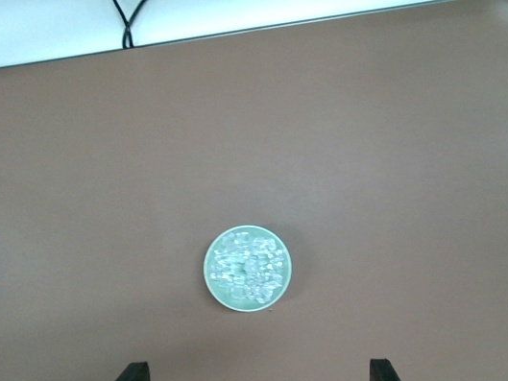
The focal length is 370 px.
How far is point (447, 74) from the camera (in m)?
0.68
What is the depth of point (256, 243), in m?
0.60
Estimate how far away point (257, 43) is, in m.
0.64
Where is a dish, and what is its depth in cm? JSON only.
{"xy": [209, 276], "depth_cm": 58.5}
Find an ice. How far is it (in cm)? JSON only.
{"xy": [248, 267], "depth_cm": 60.4}
